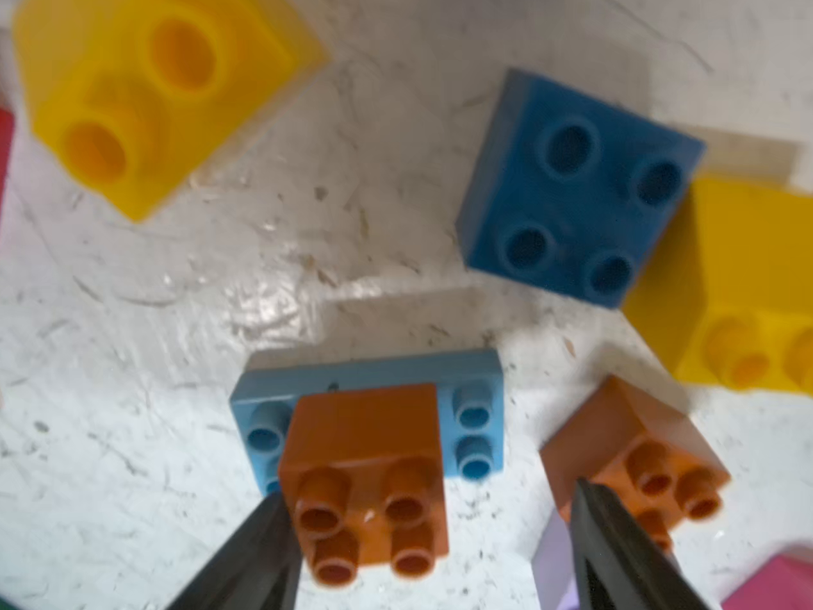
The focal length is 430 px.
Q: Gripper vs the brown square brick near (368, 462) in the camera picture: move up or move down to point straight at it? Answer in a sentence.
A: It's up.
Q: Please say whether the brown square brick near (368, 462) lies to the right of the robot's hand. (yes/no)
A: No
Q: Looking at the image, how far left or right of the fingertips is the light-blue plate near (473, 423)? Tell me briefly.
A: Looks like 0.9 cm to the right.
